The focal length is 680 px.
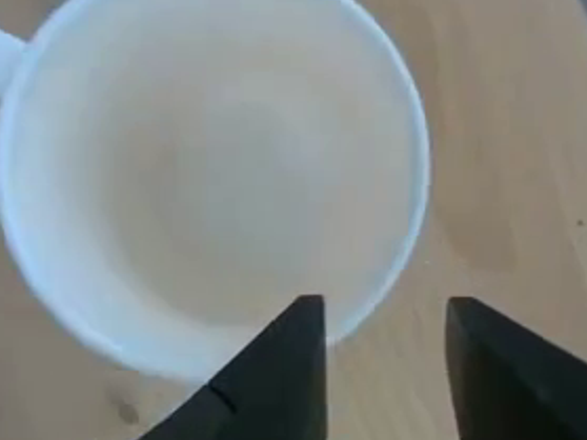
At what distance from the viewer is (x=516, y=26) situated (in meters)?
0.230

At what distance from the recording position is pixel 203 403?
2.78 inches

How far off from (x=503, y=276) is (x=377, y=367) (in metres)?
0.053

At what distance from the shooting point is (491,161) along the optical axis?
22.9 centimetres

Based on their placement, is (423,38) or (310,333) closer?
(310,333)

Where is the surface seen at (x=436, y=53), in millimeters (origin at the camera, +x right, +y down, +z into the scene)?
(49, -57, 230)

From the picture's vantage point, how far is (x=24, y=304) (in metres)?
0.375

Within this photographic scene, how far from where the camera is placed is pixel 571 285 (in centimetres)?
22.9

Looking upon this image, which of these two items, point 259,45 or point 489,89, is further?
point 489,89

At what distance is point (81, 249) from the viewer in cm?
14.3

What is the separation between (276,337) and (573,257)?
0.566ft

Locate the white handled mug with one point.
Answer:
(211, 148)

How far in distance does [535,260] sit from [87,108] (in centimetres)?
15.7

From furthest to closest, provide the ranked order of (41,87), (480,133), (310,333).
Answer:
(480,133) > (41,87) > (310,333)

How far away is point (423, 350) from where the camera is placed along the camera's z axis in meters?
0.228

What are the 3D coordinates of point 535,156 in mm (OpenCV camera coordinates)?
(83, -22, 230)

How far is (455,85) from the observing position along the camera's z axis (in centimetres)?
23.0

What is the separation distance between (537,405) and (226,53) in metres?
0.098
